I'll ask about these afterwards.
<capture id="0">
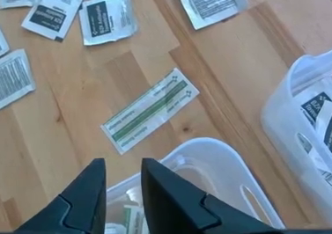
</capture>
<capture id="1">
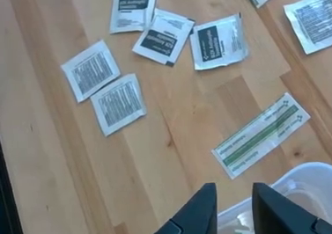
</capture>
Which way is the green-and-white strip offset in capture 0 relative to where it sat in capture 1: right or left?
left
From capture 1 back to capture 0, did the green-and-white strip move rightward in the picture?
no
